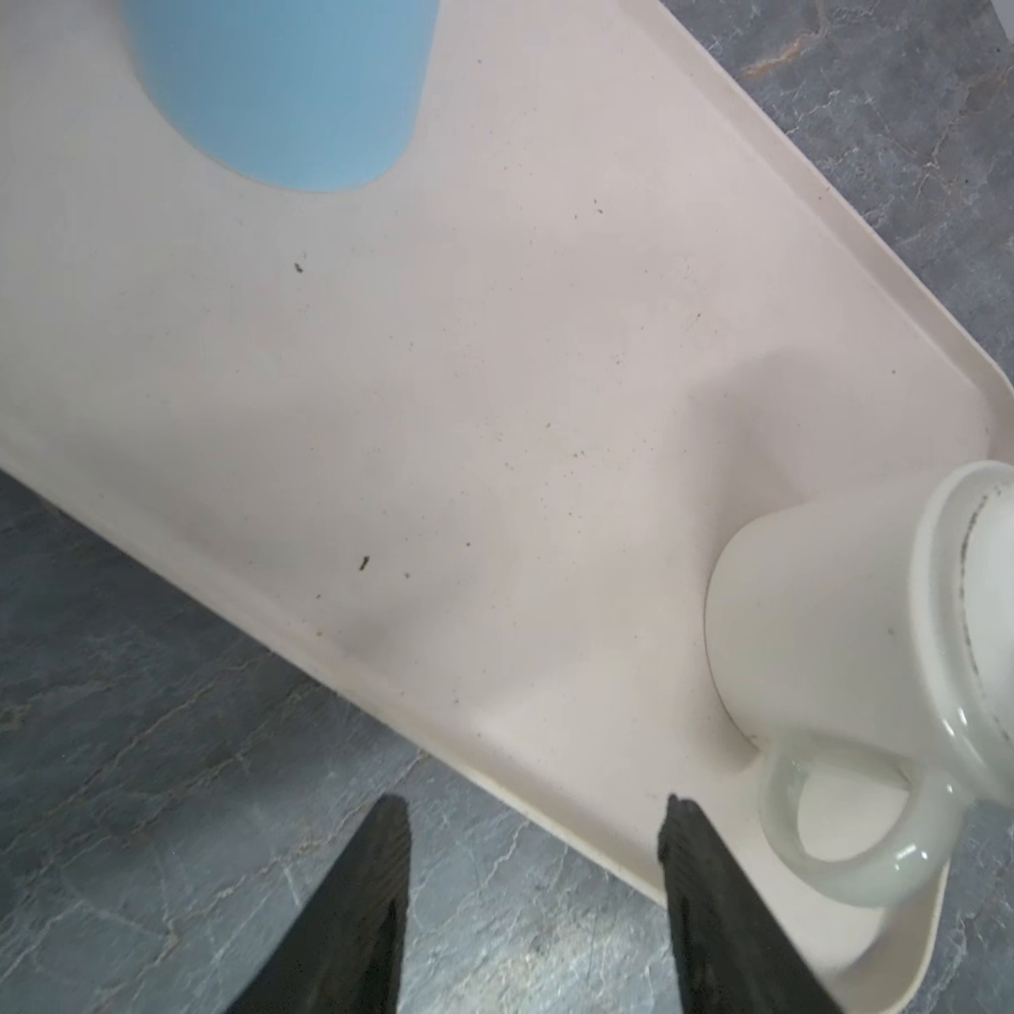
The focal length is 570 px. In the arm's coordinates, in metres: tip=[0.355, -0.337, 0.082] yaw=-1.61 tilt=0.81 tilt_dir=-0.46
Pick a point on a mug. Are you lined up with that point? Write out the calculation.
Mug: pixel (920, 624)
Spot straight below the gripper: (443, 763)
Error right in the image ≈ 0.087 m
Error up in the image ≈ 0.031 m
Image right, in the arm's axes = (cos(yaw), sin(yaw)) = (cos(-1.61), sin(-1.61)) = (-0.039, -0.999)
Image up, in the arm's axes = (-sin(yaw), cos(yaw)) = (0.999, -0.039)
Move = error right * image right + error up * image up = 0.087 * (-0.039, -0.999) + 0.031 * (0.999, -0.039) = (0.028, -0.088) m
New position = tip + move = (0.355, -0.337) + (0.028, -0.088) = (0.383, -0.425) m
Length of the move = sqrt(0.028^2 + (-0.088)^2) = 0.092 m
Lined up (within 0.02 m)? 0.092 >= 0.02, so no
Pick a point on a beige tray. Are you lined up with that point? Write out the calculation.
Beige tray: pixel (498, 371)
Spot straight below the gripper: (443, 763)
Error right in the image ≈ 0.015 m
Error up in the image ≈ 0.109 m
Image right, in the arm's axes = (cos(yaw), sin(yaw)) = (cos(-1.61), sin(-1.61)) = (-0.039, -0.999)
Image up, in the arm's axes = (-sin(yaw), cos(yaw)) = (0.999, -0.039)
Move = error right * image right + error up * image up = 0.015 * (-0.039, -0.999) + 0.109 * (0.999, -0.039) = (0.108, -0.019) m
New position = tip + move = (0.355, -0.337) + (0.108, -0.019) = (0.463, -0.356) m
Length of the move = sqrt(0.108^2 + (-0.019)^2) = 0.110 m
Lined up (within 0.02 m)? 0.110 >= 0.02, so no
